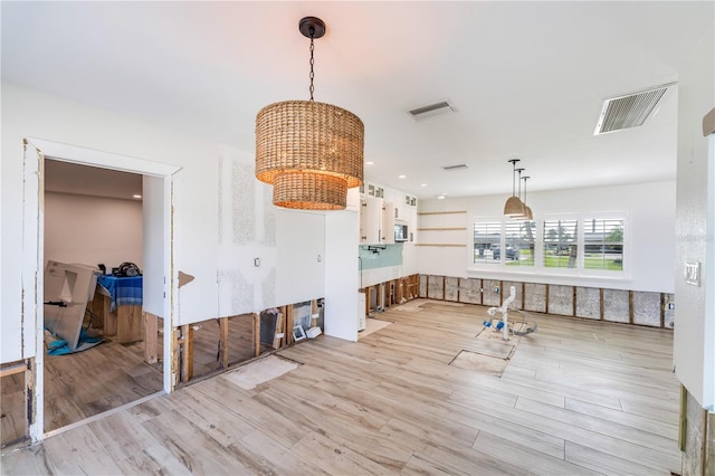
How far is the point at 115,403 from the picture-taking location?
2.81 m

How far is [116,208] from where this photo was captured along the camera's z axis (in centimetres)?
704

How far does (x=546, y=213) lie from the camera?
6594 millimetres

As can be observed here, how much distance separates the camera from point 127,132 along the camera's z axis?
272cm

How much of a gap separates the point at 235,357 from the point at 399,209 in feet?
15.0

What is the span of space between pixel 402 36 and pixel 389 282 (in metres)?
5.92

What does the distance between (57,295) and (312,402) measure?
4.88 meters

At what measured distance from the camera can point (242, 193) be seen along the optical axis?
12.1 ft

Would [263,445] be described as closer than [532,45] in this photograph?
No

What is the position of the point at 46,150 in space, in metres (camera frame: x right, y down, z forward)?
(-2.44, -0.69, 2.29)

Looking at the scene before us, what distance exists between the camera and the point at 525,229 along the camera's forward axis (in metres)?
6.88

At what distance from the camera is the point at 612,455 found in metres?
2.19

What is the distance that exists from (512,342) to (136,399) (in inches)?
197

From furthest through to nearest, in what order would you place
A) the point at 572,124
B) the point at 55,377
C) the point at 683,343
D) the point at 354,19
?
1. the point at 55,377
2. the point at 572,124
3. the point at 683,343
4. the point at 354,19

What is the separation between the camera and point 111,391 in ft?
9.92

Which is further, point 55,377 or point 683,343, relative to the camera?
point 55,377

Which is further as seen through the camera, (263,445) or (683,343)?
(263,445)

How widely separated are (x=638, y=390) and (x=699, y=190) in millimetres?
2740

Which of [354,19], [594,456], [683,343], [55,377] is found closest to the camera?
[354,19]

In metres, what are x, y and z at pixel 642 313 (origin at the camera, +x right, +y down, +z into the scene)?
(5.58, 1.48, 5.71)

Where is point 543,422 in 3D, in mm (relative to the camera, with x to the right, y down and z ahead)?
(1642, 1632, 2576)

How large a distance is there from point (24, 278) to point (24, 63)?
59.6 inches

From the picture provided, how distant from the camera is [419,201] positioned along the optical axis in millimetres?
8250
